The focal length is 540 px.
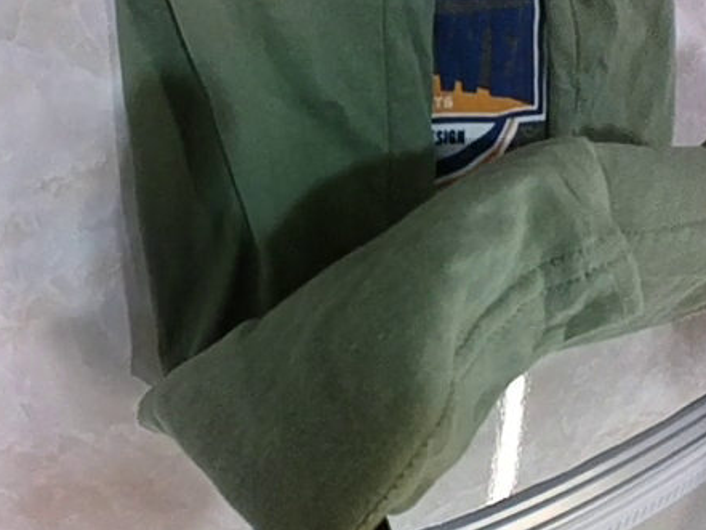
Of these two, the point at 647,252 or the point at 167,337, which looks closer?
the point at 647,252

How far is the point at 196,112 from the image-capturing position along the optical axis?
18.5 cm

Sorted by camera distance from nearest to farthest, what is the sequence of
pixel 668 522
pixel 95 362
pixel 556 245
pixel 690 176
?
pixel 556 245 → pixel 690 176 → pixel 95 362 → pixel 668 522

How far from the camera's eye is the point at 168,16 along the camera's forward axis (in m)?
0.168

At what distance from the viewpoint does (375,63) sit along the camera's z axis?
7.72 inches

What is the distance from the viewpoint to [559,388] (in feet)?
1.029

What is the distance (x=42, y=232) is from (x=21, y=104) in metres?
0.050

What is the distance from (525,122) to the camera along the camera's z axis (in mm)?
232

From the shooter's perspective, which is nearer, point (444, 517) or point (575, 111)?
point (575, 111)

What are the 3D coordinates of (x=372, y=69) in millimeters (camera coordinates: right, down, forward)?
(8, -74, 197)

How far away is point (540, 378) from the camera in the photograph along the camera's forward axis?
30.4 cm

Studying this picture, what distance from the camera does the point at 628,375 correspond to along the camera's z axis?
336 millimetres

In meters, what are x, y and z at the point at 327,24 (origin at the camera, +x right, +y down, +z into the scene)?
(-0.009, -0.087, 0.184)

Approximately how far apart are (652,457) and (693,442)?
0.067 m

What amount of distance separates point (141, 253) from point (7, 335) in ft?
0.236

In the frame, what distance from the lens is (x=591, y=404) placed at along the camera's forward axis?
333 mm

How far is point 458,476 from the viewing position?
0.315 metres

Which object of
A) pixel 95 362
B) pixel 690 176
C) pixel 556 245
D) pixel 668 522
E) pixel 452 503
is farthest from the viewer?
pixel 668 522

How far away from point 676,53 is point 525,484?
0.288 meters

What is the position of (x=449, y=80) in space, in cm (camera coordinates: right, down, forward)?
(4.0, -7.5, 21.3)

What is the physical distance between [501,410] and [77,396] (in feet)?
0.743

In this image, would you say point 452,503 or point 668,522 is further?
point 668,522

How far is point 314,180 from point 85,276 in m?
0.100
